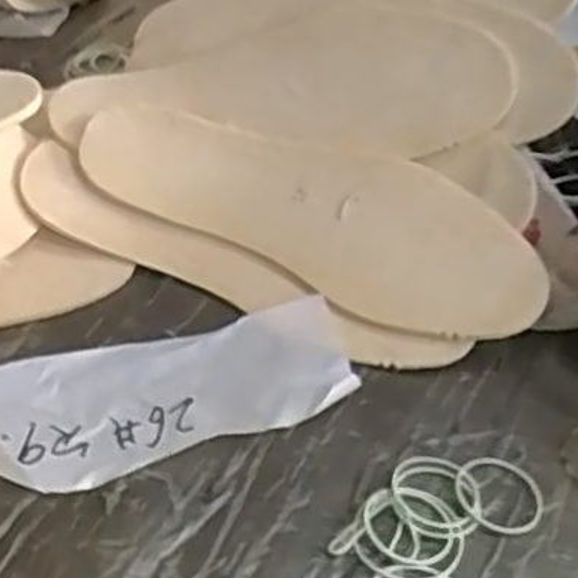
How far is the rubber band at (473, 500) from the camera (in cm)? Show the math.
Endpoints: (455, 494), (542, 494)
True size ≈ 4.2 cm
Size in the image = 542 - 455 = 87 px
Focal length ≈ 960 px
Depth = focal length * true size / size in the image = 960 * 4.2 / 87 = 46.3 cm
